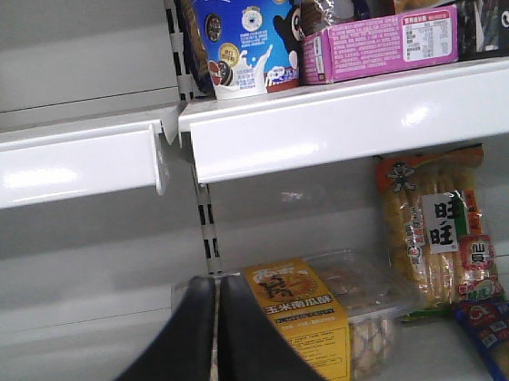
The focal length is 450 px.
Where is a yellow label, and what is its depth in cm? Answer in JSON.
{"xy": [292, 295], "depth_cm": 43.7}
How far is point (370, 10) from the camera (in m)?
0.44
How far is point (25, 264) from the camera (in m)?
0.60
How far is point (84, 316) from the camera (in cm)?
61.2
